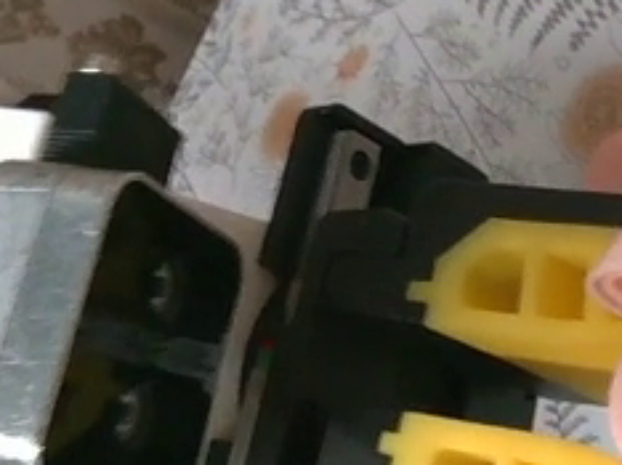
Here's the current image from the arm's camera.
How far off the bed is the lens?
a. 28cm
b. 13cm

a.

